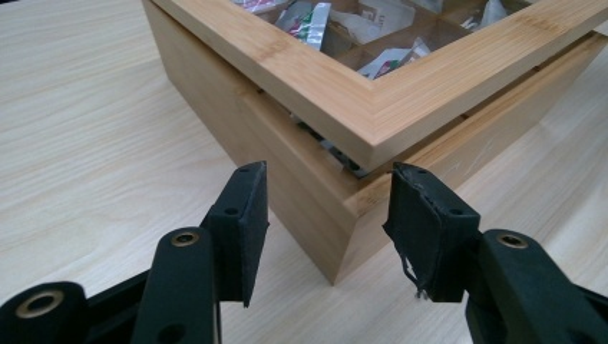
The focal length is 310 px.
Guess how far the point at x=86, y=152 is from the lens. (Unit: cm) 22.1 cm.
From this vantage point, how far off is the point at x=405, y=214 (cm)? 9.0 cm.
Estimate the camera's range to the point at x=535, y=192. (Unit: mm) 212 mm.
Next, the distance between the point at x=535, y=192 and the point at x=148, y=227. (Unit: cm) 25.5 cm.
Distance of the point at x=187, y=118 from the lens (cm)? 24.6 cm.
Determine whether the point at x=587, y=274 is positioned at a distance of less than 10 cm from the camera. No.
